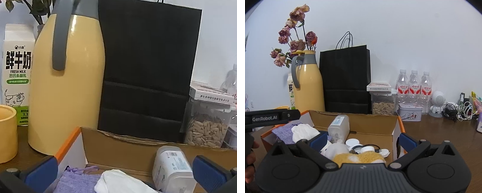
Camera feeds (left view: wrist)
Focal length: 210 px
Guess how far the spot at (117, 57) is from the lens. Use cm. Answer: Roughly 47.3 centimeters from the viewpoint.
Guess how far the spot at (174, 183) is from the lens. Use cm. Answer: Roughly 24.6 centimeters from the viewpoint.
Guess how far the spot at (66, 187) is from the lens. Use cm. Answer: Roughly 18.1 centimeters from the viewpoint.
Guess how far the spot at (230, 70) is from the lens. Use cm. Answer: Roughly 55.7 centimeters from the viewpoint.
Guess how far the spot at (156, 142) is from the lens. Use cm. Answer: Roughly 33.0 centimeters from the viewpoint.
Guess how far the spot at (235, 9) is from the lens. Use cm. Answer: Roughly 51.9 centimeters from the viewpoint.
